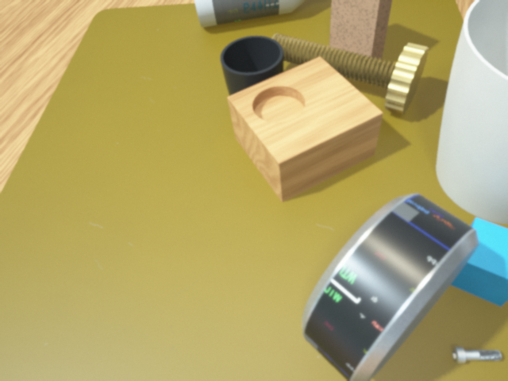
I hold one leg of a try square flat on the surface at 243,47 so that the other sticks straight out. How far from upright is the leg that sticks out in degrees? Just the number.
89
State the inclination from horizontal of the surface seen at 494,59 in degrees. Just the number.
83
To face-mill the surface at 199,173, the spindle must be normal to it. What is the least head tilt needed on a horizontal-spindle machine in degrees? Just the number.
90
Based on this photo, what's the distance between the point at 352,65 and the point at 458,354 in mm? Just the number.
200
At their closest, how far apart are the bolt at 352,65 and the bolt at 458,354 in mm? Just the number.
156
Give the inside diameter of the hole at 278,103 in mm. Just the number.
35
